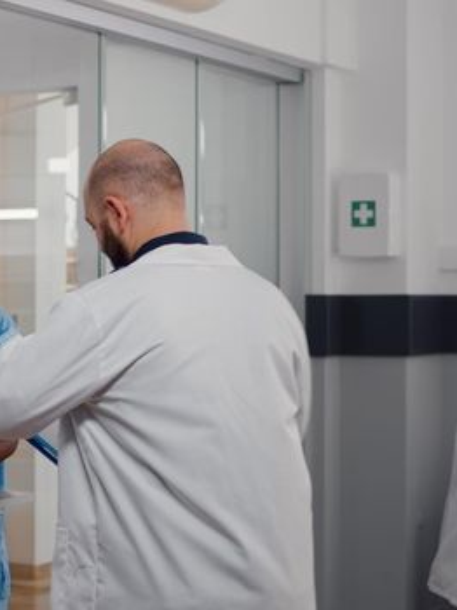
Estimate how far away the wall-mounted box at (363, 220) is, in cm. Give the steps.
Opposite edges: (367, 171), (367, 258)
Real size ≈ 37.4 cm
Size in the image = 258 − 171 = 87 px
Focal length ≈ 1560 px
Depth = focal length × real size ÷ size in the image = 1560 × 37.4 ÷ 87 = 670.6 cm
